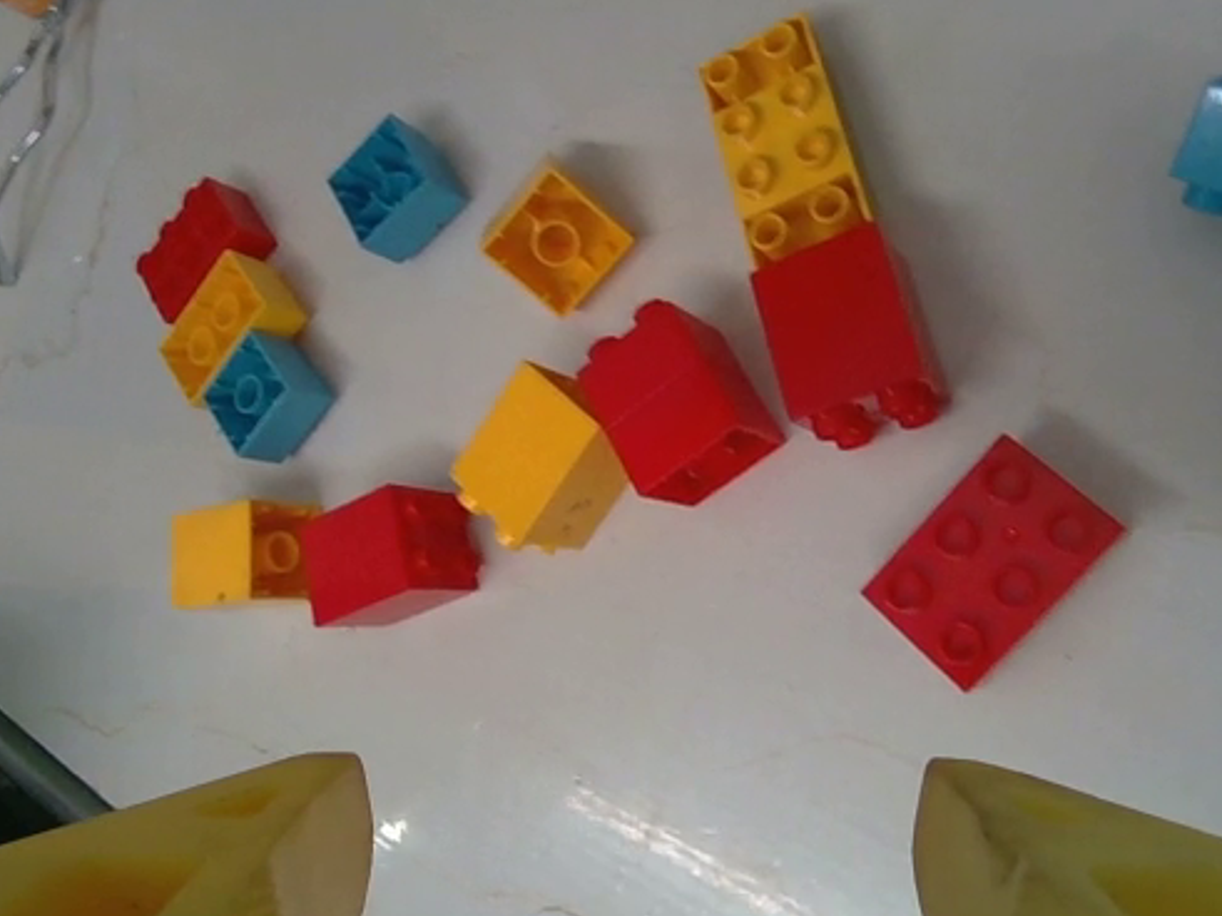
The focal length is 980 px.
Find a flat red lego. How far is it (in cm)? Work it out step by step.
Pixel: (994, 558)
Opposite edges: (913, 642), (1066, 481)
Apparent size = sqrt((1066 - 913)**2 + (642 - 481)**2) = 222 px
Physical size ~ 4.7 cm
Distance = focal length * physical size / apparent size = 980 * 4.7 / 222 = 20.7 cm
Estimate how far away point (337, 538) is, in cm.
28.5
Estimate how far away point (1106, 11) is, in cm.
23.0
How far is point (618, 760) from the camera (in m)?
0.266
